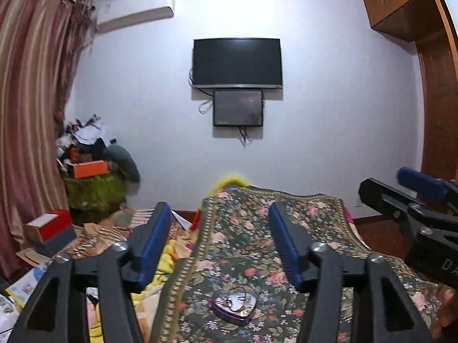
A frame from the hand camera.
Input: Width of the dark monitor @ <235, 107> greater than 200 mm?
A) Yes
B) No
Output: A)
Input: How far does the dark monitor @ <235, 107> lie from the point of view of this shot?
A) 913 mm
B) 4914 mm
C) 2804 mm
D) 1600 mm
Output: D)
